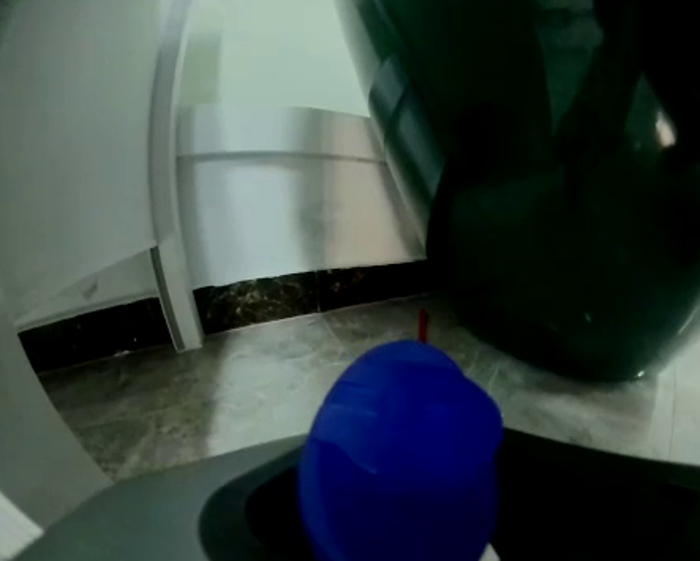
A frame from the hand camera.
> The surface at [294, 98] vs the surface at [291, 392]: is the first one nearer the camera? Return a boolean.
false
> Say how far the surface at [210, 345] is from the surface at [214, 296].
3.6 inches
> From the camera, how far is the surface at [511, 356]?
12.5 inches
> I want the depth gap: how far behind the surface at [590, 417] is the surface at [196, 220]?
10.0 inches
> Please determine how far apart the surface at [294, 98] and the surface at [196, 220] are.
11.5 inches
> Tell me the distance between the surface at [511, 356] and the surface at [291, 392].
13.4 inches
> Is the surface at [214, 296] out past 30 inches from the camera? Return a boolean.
false
